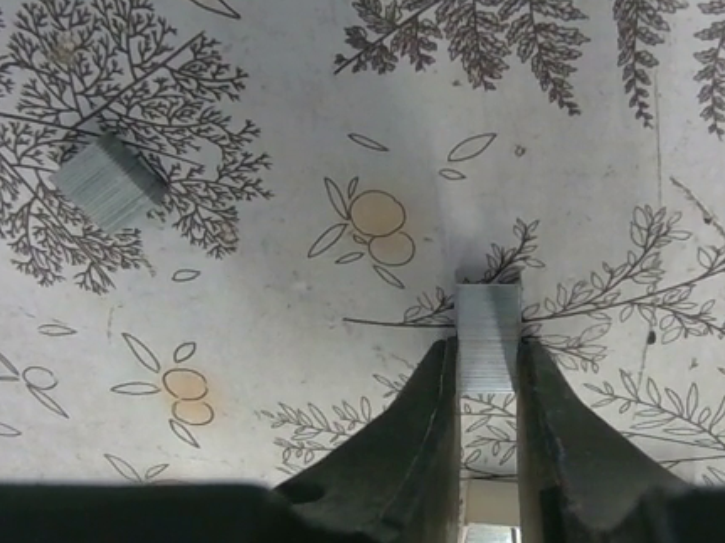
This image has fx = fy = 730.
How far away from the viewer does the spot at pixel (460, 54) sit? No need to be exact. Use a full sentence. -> The spot at pixel (460, 54) sits 12 cm from the camera.
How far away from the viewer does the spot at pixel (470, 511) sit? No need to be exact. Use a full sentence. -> The spot at pixel (470, 511) sits 17 cm from the camera.
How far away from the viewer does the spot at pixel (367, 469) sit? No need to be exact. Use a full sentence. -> The spot at pixel (367, 469) sits 8 cm from the camera.
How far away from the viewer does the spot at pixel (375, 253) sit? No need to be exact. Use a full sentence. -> The spot at pixel (375, 253) sits 14 cm from the camera.
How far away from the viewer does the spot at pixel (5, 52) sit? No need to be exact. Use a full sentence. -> The spot at pixel (5, 52) sits 13 cm from the camera.
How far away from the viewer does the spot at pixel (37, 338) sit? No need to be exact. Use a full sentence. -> The spot at pixel (37, 338) sits 17 cm from the camera.
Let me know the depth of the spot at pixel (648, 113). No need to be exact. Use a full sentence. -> Along the camera's viewing axis, the spot at pixel (648, 113) is 12 cm out.
